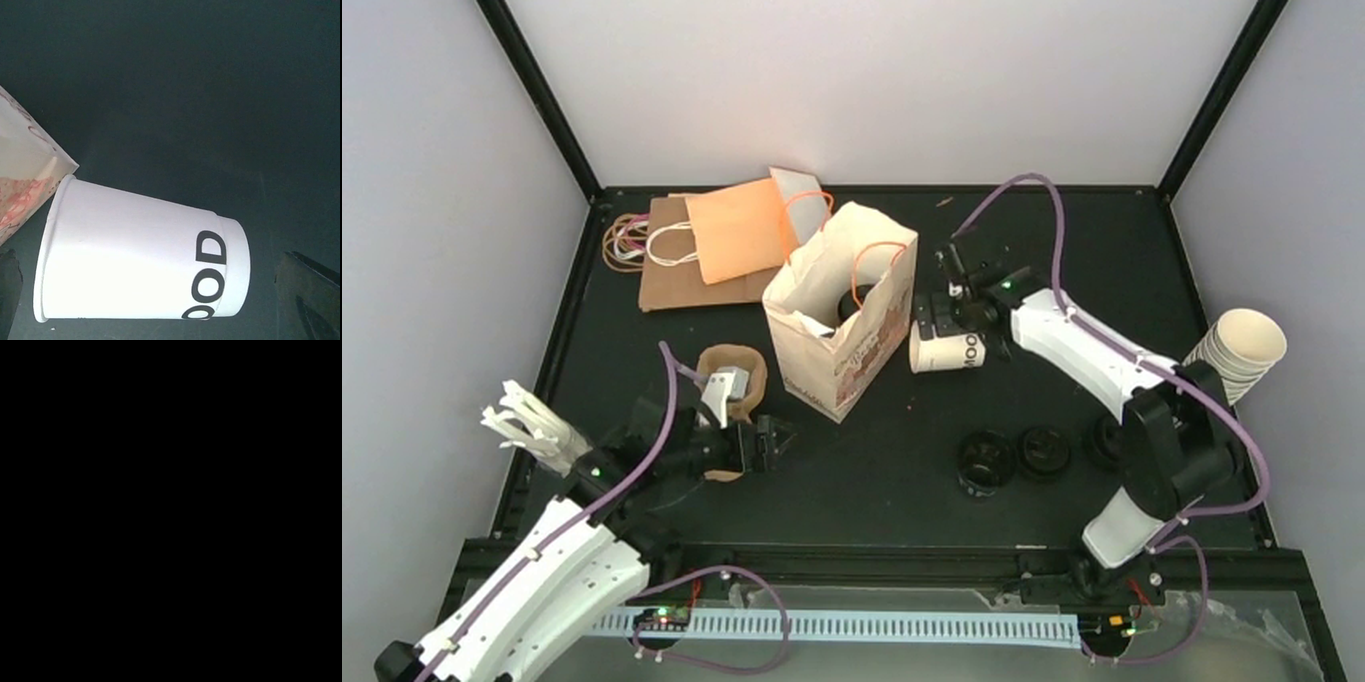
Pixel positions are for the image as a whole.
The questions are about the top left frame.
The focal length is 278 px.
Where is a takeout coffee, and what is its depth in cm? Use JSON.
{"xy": [129, 263], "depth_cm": 12.0}
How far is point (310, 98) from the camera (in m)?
0.220
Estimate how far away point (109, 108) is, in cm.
22.5
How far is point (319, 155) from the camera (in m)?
0.215
